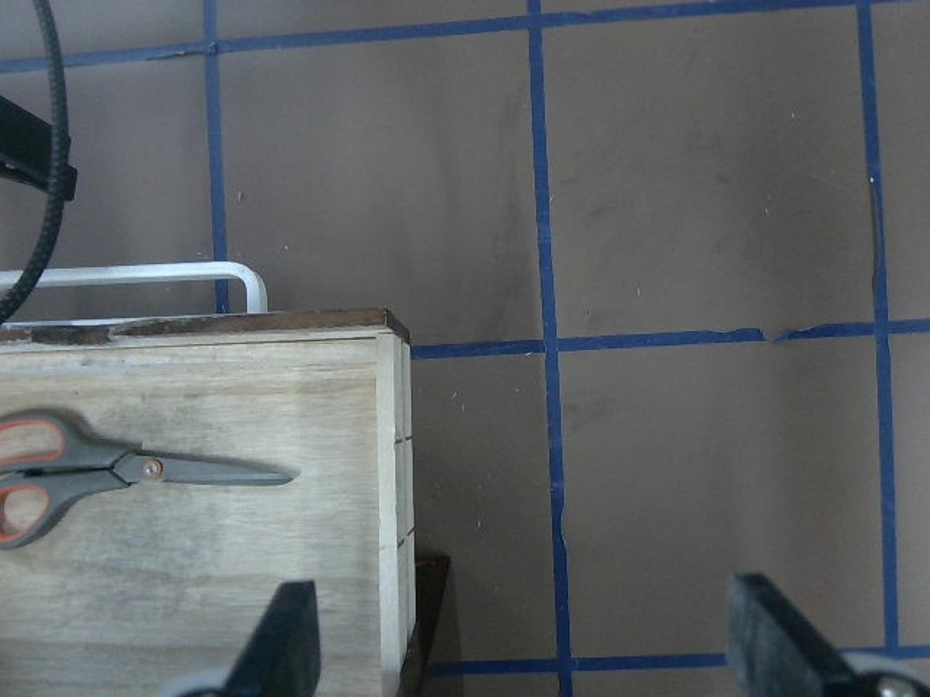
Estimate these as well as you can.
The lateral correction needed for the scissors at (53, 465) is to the left.
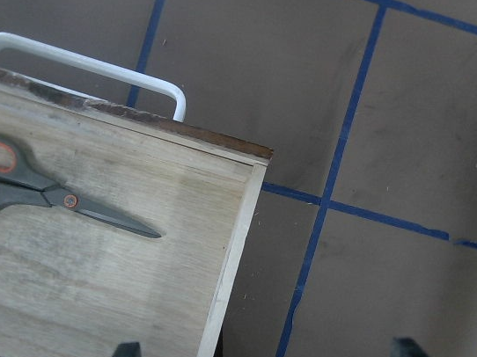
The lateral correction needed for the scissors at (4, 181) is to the left.
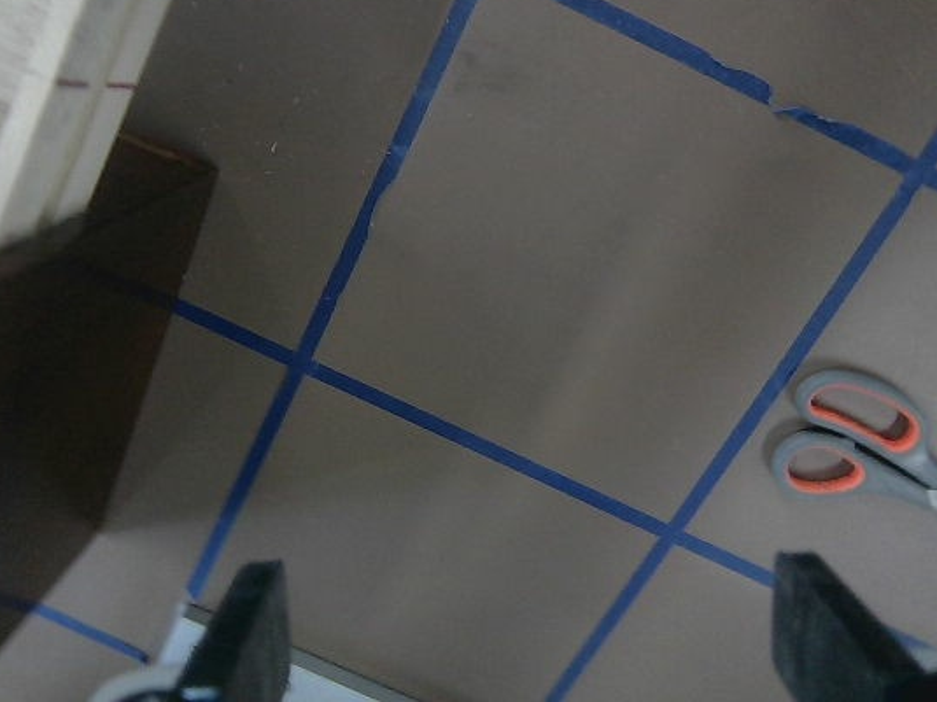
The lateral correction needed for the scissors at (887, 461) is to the right.
